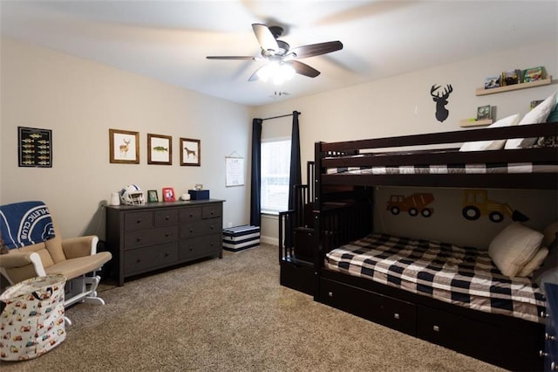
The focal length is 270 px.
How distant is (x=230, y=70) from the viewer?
10.6 ft

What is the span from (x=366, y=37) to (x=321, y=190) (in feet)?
4.86

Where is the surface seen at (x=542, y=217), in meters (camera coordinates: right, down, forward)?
(2.53, 0.30, 2.57)

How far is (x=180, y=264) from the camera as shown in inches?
143

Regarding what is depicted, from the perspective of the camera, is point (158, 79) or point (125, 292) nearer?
point (125, 292)

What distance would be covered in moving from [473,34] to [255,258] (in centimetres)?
357

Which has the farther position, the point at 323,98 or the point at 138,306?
the point at 323,98

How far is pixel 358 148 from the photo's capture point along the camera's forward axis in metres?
2.37

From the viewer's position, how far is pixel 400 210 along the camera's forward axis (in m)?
3.38

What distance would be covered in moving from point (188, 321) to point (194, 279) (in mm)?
922

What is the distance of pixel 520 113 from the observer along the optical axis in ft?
8.83

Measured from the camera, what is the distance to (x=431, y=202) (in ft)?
10.4

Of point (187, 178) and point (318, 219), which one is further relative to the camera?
point (187, 178)

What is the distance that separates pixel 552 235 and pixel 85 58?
4862 mm

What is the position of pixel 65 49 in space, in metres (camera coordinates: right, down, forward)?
(-2.24, -1.43, 2.80)

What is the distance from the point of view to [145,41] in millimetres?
2596

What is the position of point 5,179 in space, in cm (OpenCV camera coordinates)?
(-264, -6, 258)

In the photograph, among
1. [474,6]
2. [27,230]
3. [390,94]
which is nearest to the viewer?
[474,6]

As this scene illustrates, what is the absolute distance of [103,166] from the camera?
10.6 feet

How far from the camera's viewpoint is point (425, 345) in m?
1.96

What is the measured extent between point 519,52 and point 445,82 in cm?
65

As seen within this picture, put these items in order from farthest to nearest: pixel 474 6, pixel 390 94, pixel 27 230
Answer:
pixel 390 94
pixel 27 230
pixel 474 6

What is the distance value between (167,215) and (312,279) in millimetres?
1918
